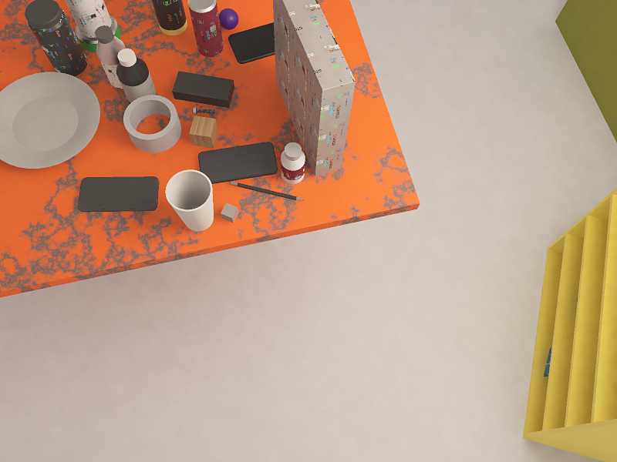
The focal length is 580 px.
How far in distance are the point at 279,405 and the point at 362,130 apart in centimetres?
89.9

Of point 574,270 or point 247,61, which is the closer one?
point 247,61

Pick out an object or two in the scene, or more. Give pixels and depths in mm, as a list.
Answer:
- cup (191, 196): 1036 mm
- box (313, 81): 881 mm

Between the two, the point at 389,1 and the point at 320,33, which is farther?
the point at 389,1

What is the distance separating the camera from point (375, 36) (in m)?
2.195

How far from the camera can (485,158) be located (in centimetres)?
200.6

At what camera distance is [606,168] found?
200.4 cm

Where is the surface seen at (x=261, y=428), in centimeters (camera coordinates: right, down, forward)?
(-13.2, 56.1, 164.6)

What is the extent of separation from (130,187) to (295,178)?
30.3cm

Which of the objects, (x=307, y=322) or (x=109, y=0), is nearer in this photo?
(x=109, y=0)

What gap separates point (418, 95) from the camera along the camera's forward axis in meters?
2.097

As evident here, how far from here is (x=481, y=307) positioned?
180.1 cm

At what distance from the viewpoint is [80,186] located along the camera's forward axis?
1068 millimetres

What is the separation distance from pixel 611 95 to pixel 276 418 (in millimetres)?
1564

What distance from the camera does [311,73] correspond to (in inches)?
34.66

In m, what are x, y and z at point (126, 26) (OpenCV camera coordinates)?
(-0.384, -0.431, 1.222)

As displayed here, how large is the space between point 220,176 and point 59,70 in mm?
397

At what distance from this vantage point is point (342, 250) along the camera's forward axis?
6.102ft
